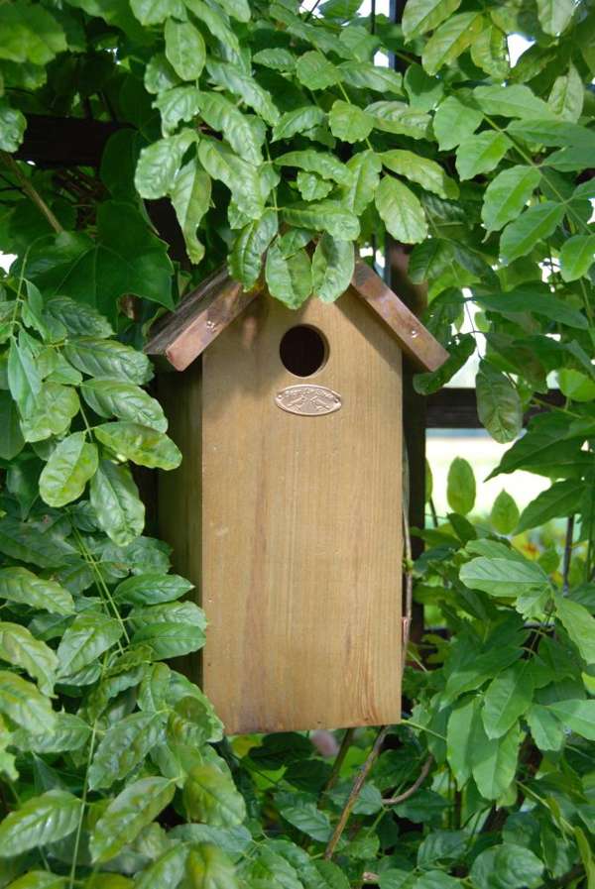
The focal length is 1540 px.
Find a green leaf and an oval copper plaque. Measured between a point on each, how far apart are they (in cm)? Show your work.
Green leaf: pixel (119, 262), depth ≈ 98.2 cm
Oval copper plaque: pixel (307, 399), depth ≈ 99.9 cm
Offset in the image plane ≈ 14.9 cm
Depth offset = 99.9 − 98.2 = 1.7 cm
Total distance = √(offset in the image plane² + depth offset²) = √(14.9² + 1.7²) = 15.0 cm
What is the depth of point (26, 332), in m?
0.911
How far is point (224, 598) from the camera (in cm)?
98.8
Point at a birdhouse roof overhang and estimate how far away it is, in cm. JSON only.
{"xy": [234, 299], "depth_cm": 96.8}
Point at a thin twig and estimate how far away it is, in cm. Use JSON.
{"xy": [355, 792], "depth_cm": 107.5}
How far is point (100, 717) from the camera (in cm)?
93.5
